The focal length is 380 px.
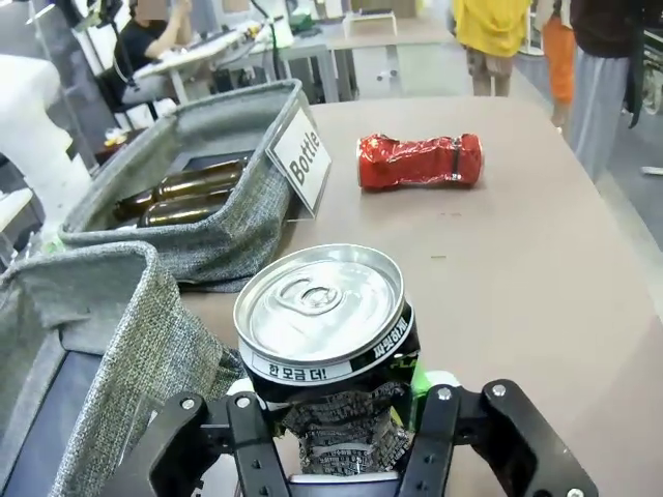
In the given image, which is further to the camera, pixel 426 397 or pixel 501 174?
pixel 501 174

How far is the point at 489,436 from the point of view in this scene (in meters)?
0.10

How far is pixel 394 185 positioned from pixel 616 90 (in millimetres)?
1451

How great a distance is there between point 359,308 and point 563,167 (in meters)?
0.39

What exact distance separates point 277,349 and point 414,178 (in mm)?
305

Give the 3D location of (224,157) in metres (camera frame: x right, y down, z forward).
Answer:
(-0.151, -0.139, 0.501)

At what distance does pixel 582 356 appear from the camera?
0.691 feet

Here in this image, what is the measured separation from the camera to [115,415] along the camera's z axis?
13.3cm

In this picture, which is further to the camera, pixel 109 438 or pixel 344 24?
pixel 344 24

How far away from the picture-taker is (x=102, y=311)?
0.27 metres

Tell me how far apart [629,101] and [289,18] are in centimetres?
181.3

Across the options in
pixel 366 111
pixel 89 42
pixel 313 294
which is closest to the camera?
pixel 313 294

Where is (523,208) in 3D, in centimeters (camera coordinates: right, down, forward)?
(18.4, -4.7, 33.0)

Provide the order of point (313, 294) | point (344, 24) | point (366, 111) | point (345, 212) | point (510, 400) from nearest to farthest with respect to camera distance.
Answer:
point (510, 400) < point (313, 294) < point (345, 212) < point (366, 111) < point (344, 24)

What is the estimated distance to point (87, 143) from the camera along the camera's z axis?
9.260 ft

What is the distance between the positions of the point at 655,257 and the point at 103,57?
405.1cm

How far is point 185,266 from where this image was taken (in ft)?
0.97

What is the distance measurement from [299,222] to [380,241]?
8.8 centimetres

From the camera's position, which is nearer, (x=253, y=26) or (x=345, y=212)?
(x=345, y=212)

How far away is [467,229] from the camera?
0.32 meters

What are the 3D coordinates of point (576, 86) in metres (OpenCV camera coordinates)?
(1.114, -0.779, 1.341)

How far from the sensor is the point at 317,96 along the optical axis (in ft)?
7.62

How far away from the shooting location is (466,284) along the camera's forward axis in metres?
0.28
